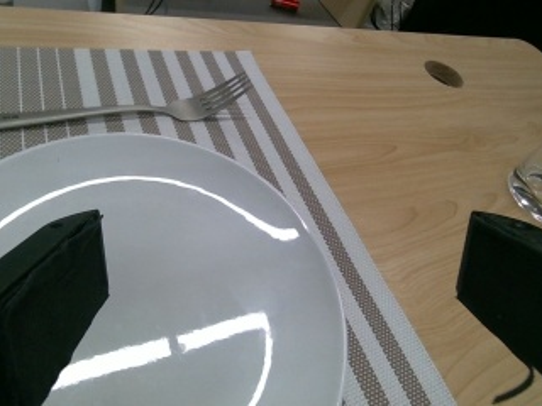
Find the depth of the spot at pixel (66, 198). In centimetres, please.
About 18.9 cm.

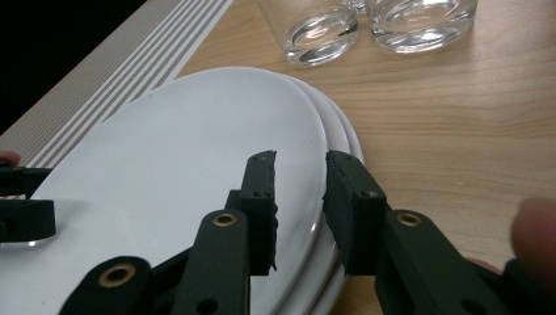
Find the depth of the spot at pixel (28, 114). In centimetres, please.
About 43.3 cm.

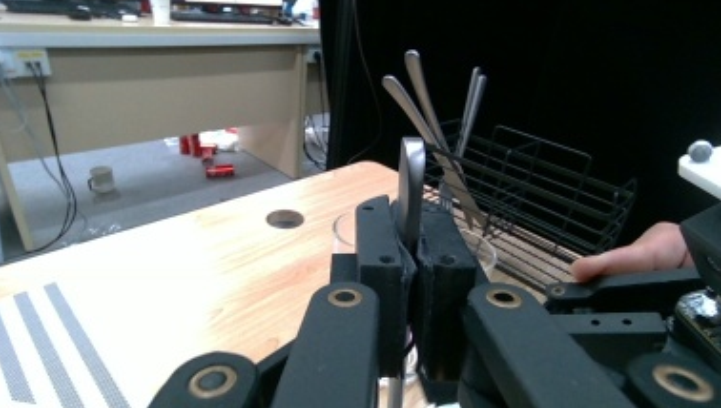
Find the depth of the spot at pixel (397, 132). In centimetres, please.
About 164.7 cm.

